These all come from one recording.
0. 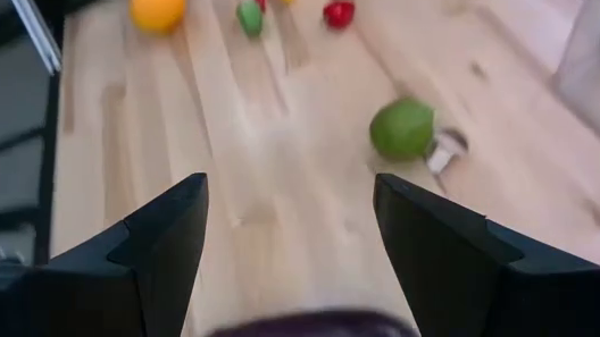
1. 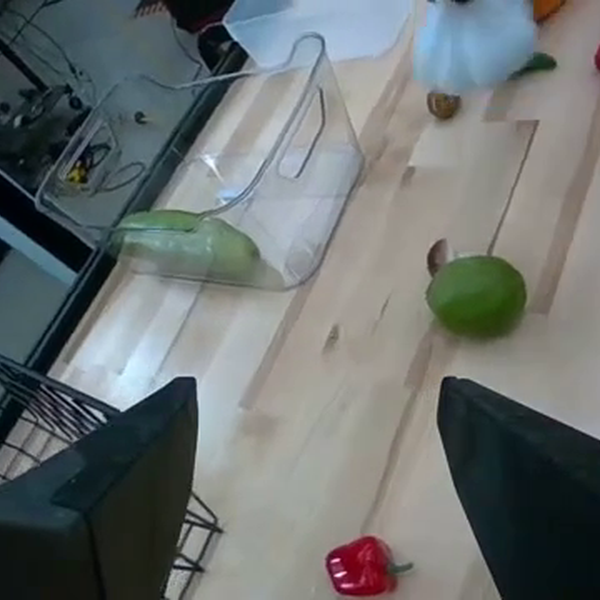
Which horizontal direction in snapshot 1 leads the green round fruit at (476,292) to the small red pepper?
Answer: left
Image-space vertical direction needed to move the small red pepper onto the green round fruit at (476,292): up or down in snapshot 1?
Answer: up
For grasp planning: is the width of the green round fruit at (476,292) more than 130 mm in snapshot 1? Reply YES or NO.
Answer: NO
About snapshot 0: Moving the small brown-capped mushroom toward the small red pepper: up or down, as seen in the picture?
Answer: up
